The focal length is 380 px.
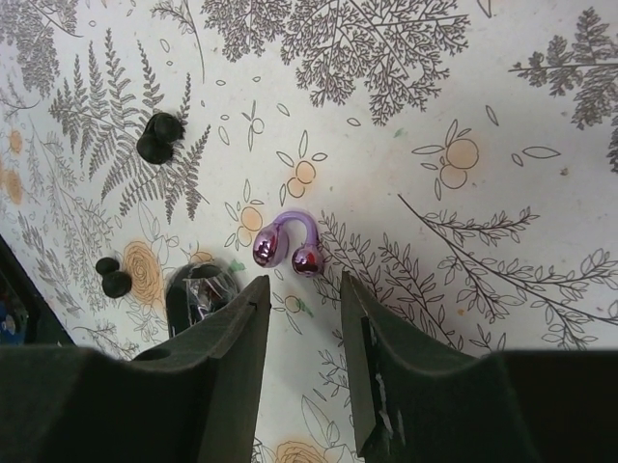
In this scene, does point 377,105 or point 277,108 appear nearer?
point 377,105

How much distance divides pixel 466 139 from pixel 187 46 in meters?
0.138

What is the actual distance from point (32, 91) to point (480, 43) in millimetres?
300

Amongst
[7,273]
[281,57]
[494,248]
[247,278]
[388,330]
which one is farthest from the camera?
[7,273]

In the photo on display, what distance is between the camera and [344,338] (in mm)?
139

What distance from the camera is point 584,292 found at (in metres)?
0.110

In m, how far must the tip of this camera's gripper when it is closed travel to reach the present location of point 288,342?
0.041

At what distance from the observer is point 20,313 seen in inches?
13.20

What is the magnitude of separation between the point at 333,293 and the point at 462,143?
0.076 m

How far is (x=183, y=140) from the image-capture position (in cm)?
19.2

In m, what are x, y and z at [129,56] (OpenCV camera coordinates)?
(-0.098, -0.098, 0.205)

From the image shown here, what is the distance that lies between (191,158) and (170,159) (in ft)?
0.054

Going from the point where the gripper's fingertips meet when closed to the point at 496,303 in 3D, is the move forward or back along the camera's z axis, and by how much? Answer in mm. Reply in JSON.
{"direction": "back", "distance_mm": 25}

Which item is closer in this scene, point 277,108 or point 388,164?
point 388,164

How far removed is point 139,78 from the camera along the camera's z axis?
20.3 centimetres

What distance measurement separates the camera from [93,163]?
0.241 m

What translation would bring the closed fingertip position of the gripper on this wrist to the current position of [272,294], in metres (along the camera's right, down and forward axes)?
(-0.016, 0.008, 0.027)

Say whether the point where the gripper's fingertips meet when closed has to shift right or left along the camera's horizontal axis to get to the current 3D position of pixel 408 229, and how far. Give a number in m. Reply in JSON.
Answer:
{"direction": "right", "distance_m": 0.037}

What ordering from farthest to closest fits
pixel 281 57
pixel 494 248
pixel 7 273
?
pixel 7 273 > pixel 281 57 > pixel 494 248

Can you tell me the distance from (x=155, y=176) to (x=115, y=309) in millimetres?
105

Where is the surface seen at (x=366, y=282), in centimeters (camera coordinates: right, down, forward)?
(2.2, 1.8, 14.9)

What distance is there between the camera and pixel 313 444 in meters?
0.177

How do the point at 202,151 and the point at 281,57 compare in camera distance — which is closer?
the point at 281,57

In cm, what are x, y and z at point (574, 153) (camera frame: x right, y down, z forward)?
(7.5, -2.3, 10.7)

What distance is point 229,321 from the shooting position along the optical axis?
95 millimetres

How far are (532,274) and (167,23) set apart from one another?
195 mm

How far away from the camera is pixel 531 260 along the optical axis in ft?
0.382
